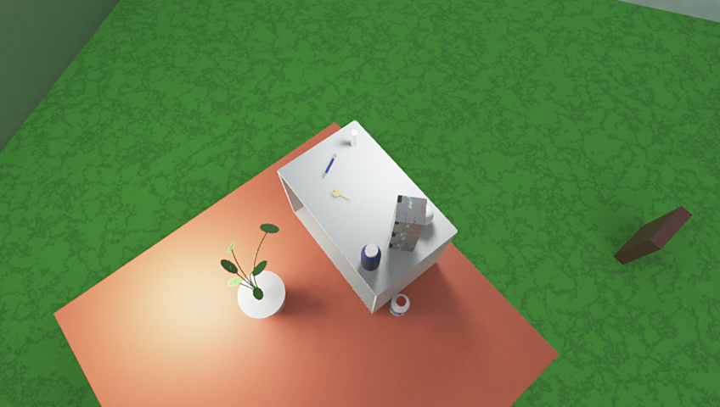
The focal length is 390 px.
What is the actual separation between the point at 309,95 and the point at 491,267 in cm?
158.3

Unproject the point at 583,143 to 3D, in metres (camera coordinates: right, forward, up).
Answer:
(1.419, 2.500, 0.380)

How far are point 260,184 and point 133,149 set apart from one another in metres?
1.462

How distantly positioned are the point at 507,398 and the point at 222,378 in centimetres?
87.1

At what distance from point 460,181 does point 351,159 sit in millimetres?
1391

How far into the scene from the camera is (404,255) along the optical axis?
1.039 m

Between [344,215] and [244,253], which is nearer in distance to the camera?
[344,215]

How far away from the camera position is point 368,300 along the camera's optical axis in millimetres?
1303

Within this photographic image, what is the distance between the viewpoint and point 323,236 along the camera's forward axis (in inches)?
54.76

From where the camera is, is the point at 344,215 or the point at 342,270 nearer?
the point at 344,215

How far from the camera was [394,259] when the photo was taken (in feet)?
3.395

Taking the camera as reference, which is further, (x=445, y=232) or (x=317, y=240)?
(x=317, y=240)

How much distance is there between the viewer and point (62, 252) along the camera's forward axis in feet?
7.227

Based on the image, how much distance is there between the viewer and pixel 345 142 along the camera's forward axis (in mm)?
1175

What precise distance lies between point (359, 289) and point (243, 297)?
1.227 ft

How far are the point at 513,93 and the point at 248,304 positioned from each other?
226.5 cm

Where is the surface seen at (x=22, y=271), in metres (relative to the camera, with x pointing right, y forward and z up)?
(-1.849, 2.158, -0.374)

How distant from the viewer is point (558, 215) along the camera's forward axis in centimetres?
230.5

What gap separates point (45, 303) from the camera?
6.861ft

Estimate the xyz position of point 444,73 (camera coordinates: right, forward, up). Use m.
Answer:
(0.583, 2.717, 0.899)

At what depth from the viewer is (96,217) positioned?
2286 millimetres
